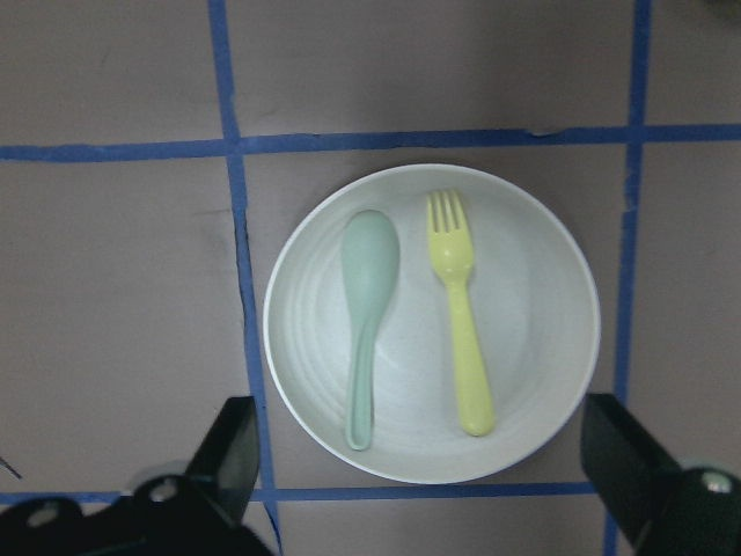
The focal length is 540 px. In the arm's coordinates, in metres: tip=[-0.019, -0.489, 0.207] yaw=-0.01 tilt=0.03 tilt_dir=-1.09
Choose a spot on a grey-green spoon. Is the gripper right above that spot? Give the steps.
Grey-green spoon: pixel (368, 240)
Going straight down, the gripper lands at: (401, 270)
Error right in the picture ~ -0.020 m
Error up in the picture ~ 0.021 m
Picture right, in the arm's axes = (cos(yaw), sin(yaw)) = (cos(-0.01), sin(-0.01)) = (1.000, -0.010)
Picture up, in the arm's axes = (-sin(yaw), cos(yaw)) = (0.010, 1.000)
Move = error right * picture right + error up * picture up = -0.020 * (1.000, -0.010) + 0.021 * (0.010, 1.000) = (-0.020, 0.021) m
Target = tip + move = (-0.019, -0.489) + (-0.020, 0.021) = (-0.039, -0.468) m
Length of the move = sqrt((-0.020)**2 + 0.021**2) = 0.029 m
Lined up (within 0.02 m)? 0.029 >= 0.02, so no
